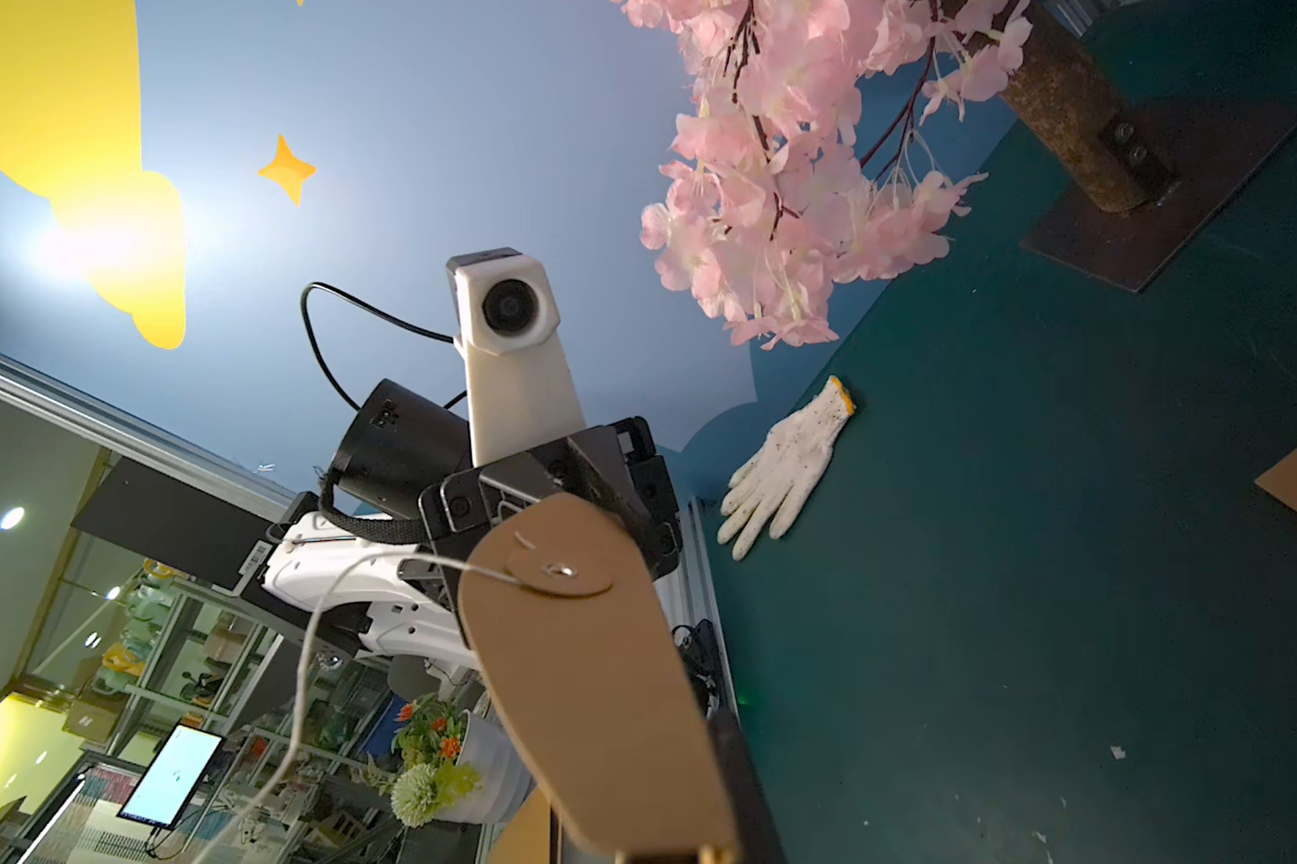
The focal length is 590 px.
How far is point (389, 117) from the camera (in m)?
0.641
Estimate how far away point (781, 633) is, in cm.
57.8
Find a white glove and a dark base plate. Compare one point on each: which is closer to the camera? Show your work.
White glove: pixel (773, 483), depth: about 70.8 cm
Dark base plate: pixel (1219, 138), depth: about 43.6 cm
Comparison: 43.6 < 70.8
Closer: dark base plate
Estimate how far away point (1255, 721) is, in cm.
27.3
